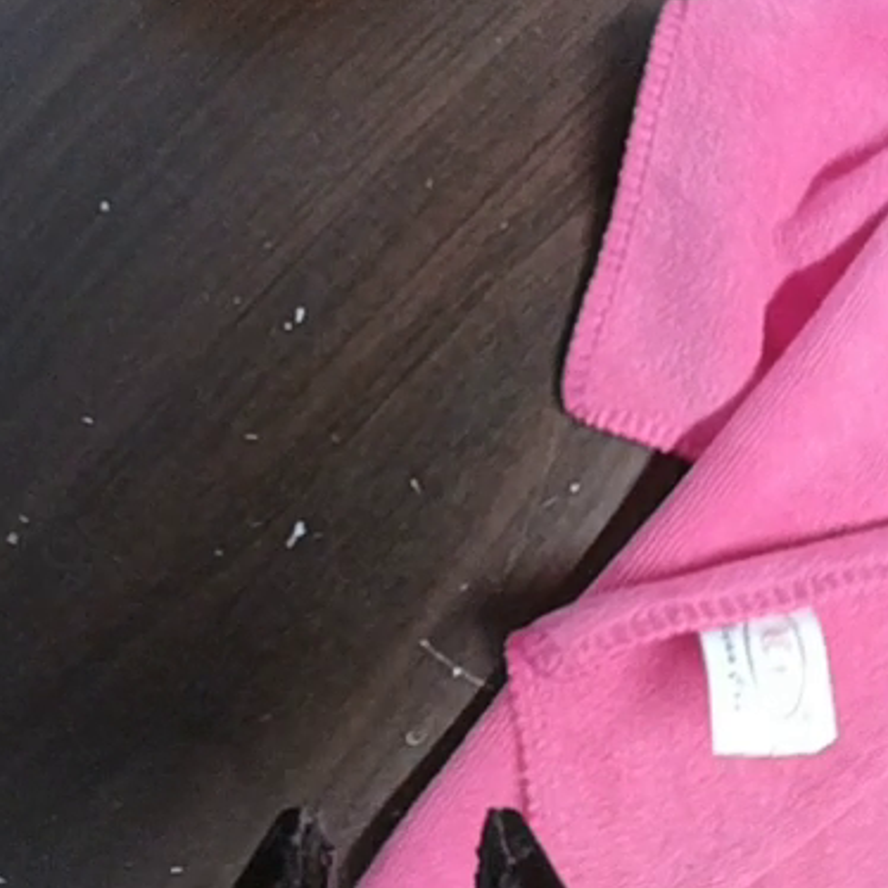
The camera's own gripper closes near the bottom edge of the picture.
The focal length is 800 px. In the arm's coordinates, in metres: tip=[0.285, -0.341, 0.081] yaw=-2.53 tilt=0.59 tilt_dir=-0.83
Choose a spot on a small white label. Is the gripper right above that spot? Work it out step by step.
Small white label: at (768, 663)
Spot straight below the gripper: (425, 734)
Gap right in the image ≈ 0.066 m
Gap up in the image ≈ 0.017 m
Image right, in the arm's axes = (cos(yaw), sin(yaw)) = (cos(-2.53), sin(-2.53)) = (-0.819, -0.574)
Image up, in the arm's axes = (-sin(yaw), cos(yaw)) = (0.574, -0.819)
Move = gap right * image right + gap up * image up = 0.066 * (-0.819, -0.574) + 0.017 * (0.574, -0.819) = (-0.044, -0.052) m
New position = tip + move = (0.285, -0.341) + (-0.044, -0.052) = (0.241, -0.393) m
Distance to move = sqrt((-0.044)^2 + (-0.052)^2) = 0.068 m
Lined up (within 0.02 m)? 0.068 >= 0.02, so no
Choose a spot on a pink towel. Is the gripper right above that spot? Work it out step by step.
Pink towel: at (858, 295)
Spot straight below the gripper: (425, 734)
Gap right in the image ≈ 0.095 m
Gap up in the image ≈ 0.092 m
Image right, in the arm's axes = (cos(yaw), sin(yaw)) = (cos(-2.53), sin(-2.53)) = (-0.819, -0.574)
Image up, in the arm's axes = (-sin(yaw), cos(yaw)) = (0.574, -0.819)
Move = gap right * image right + gap up * image up = 0.095 * (-0.819, -0.574) + 0.092 * (0.574, -0.819) = (-0.025, -0.130) m
New position = tip + move = (0.285, -0.341) + (-0.025, -0.130) = (0.260, -0.471) m
Distance to move = sqrt((-0.025)^2 + (-0.130)^2) = 0.132 m
Lined up (within 0.02 m)? 0.132 >= 0.02, so no
